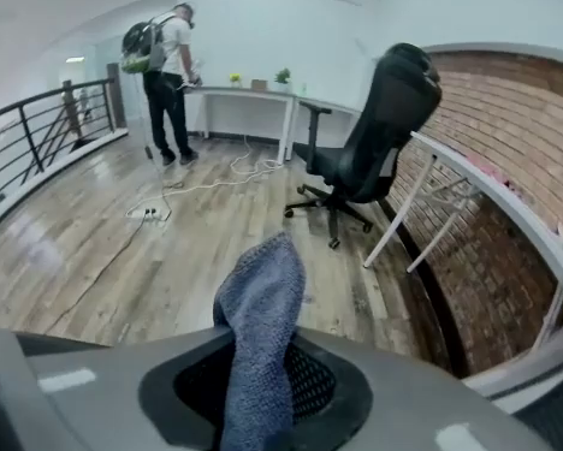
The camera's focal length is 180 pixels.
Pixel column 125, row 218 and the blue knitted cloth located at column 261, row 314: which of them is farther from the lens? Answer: pixel column 125, row 218
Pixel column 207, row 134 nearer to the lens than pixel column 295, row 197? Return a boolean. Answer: false
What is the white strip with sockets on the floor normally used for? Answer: Powering several electrical devices
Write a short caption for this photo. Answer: Room with wooden floor and brick wall
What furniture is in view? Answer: Desks and an office chair
